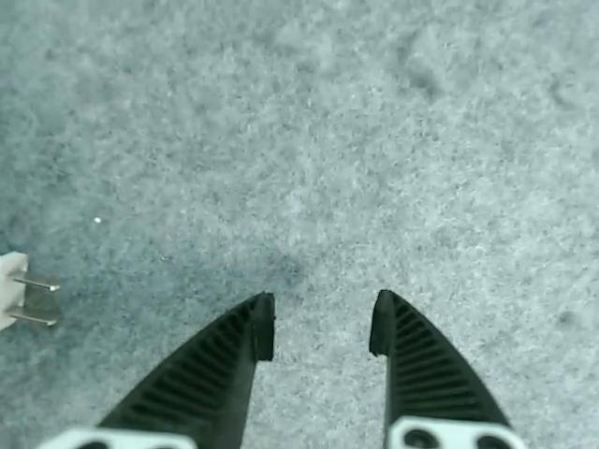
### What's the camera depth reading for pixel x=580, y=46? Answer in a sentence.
The camera is 15.0 centimeters from pixel x=580, y=46.

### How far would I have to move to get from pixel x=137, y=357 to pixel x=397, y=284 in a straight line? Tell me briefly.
About 9.5 centimeters.

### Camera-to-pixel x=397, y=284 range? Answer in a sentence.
The camera is 15.4 centimeters from pixel x=397, y=284.

